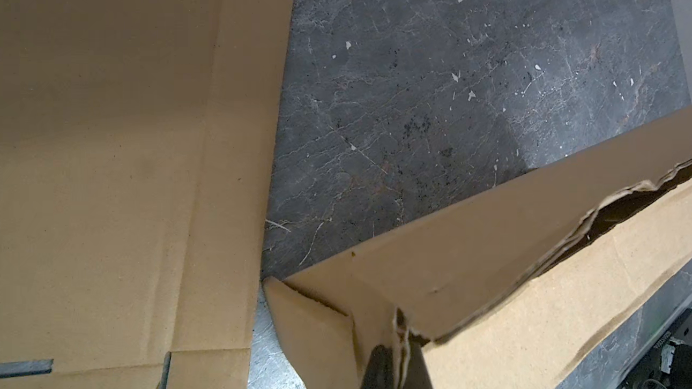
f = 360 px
> Which side should I shove the box located at <588, 263> from, right or left, so it slides out of the frame across the closer side edge?
left
> Which vertical rule-of-thirds line is the cardboard located at <88, 9> farther from: left or right?
right
